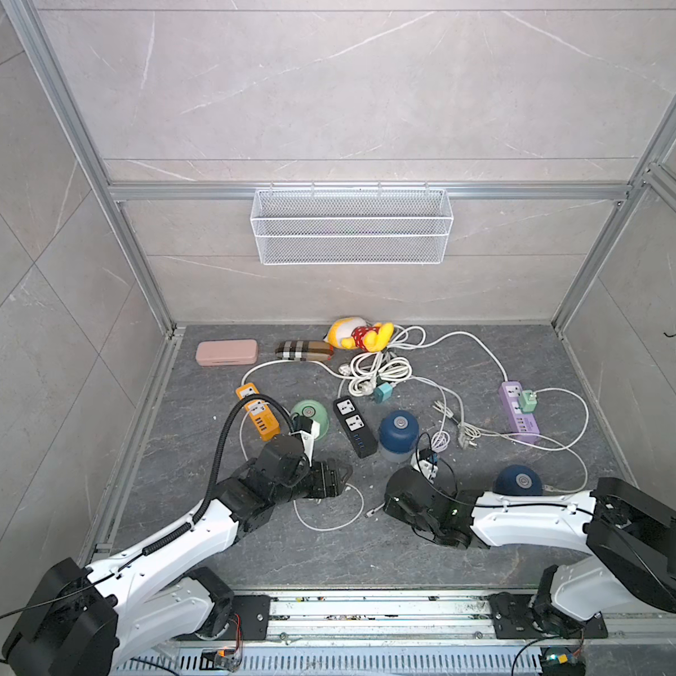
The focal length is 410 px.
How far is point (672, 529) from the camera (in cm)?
46.2
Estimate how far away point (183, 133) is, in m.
0.860
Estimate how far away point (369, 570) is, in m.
0.808
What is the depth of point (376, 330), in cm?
106.1
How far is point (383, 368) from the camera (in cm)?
108.3
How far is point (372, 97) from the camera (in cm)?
79.9
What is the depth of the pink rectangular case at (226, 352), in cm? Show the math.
Endpoints: (195, 353), (257, 351)
Physical span ≈ 17.2 cm
Apparent span = sqrt((257 - 195)^2 + (353 - 351)^2) = 62 px
Depth = focal length * physical span / apparent span = 410 * 17.2 / 62 = 113.7 cm
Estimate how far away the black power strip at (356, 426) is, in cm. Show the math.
Endpoints: (339, 396), (374, 455)
Physical span ≈ 16.8 cm
Apparent span = sqrt((374 - 339)^2 + (455 - 396)^2) = 69 px
Depth = focal length * physical span / apparent span = 410 * 16.8 / 69 = 99.8 cm
